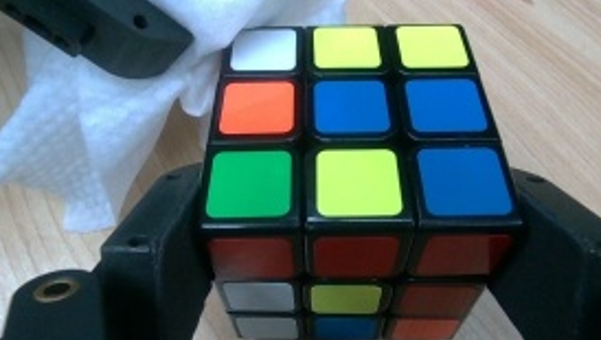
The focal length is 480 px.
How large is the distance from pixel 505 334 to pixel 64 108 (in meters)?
0.129

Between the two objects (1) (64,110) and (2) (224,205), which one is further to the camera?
(1) (64,110)

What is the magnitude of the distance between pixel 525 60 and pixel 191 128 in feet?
0.407

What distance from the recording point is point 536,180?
0.270 ft

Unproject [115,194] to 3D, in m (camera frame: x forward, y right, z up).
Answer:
(0.130, -0.051, -0.007)

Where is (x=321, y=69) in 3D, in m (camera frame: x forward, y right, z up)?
(0.089, 0.004, 0.019)

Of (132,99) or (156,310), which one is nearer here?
(156,310)

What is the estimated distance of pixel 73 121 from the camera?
0.388 feet

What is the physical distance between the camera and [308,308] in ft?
0.303

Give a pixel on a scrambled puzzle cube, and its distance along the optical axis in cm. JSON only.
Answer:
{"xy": [352, 150], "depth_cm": 7.7}

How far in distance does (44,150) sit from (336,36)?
0.081 metres

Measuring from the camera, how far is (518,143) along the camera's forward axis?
159 millimetres

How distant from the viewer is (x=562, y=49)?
0.586 feet

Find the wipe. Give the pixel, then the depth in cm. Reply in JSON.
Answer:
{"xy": [101, 123], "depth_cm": 11.5}

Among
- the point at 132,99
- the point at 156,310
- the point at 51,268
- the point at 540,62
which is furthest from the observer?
the point at 540,62

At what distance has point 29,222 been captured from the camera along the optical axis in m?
0.150

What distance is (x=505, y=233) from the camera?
7.1cm

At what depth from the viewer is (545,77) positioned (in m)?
0.172
